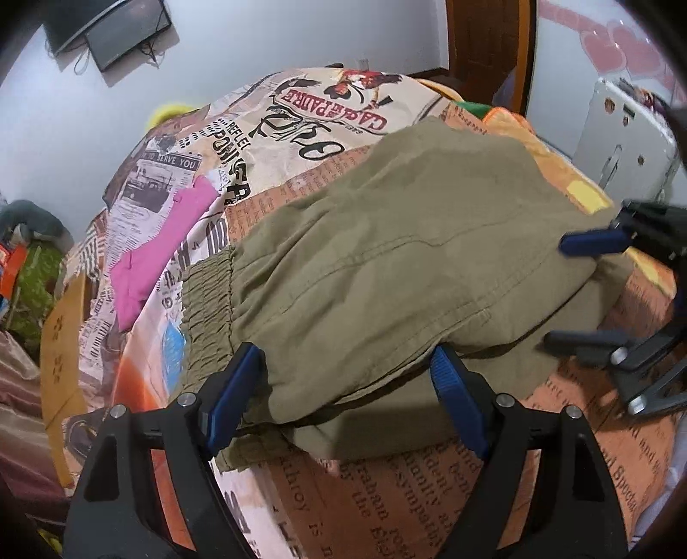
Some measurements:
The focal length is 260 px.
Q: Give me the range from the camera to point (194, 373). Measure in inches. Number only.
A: 5.9
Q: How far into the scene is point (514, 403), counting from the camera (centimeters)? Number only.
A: 6.7
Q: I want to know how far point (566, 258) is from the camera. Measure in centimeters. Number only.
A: 13.6
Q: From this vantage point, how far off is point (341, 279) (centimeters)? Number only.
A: 14.4
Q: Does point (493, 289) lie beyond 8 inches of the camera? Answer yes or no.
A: No
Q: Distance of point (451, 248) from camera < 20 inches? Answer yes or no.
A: Yes
